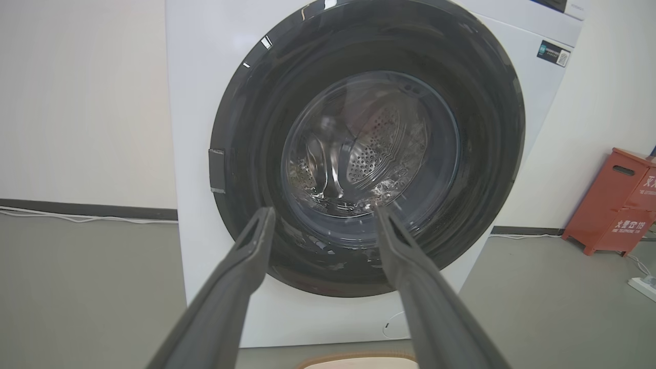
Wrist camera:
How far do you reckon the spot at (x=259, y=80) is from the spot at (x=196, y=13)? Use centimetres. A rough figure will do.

roughly 11 cm

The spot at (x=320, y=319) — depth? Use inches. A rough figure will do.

roughly 21 in

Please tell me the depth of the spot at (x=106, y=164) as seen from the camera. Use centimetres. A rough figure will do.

roughly 94 cm

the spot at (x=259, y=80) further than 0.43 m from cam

nope

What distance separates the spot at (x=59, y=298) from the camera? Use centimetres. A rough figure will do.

roughly 61 cm

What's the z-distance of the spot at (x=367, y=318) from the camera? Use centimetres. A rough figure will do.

roughly 56 cm

